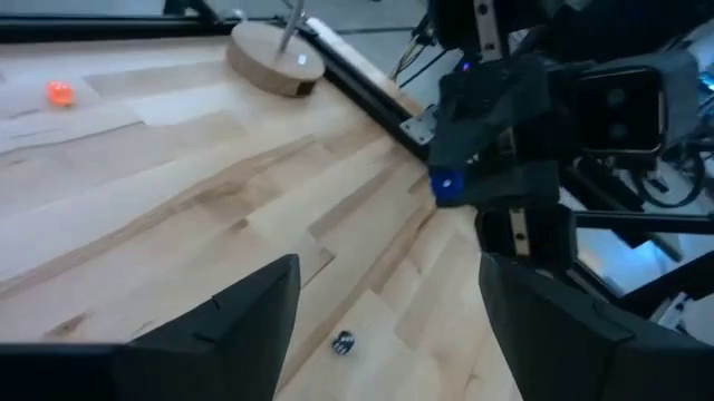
| more remote of the spot at 543,369 and the spot at 194,33 | The spot at 194,33 |
| more remote of the spot at 37,87 and the spot at 181,279 | The spot at 37,87 |
| more remote of the spot at 151,219 and the spot at 276,320 | The spot at 151,219 |
| the spot at 375,363 depth estimate | 0.309m |
| point-to-point distance the spot at 37,87–the spot at 543,369 | 0.436m |
